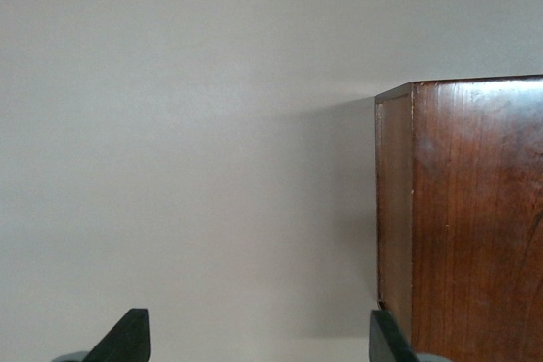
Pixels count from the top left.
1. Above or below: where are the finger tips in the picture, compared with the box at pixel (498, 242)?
In the picture, the finger tips are below the box at pixel (498, 242).
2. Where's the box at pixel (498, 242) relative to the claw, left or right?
Hmm, right.
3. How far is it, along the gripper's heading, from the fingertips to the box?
23.3 cm or so.
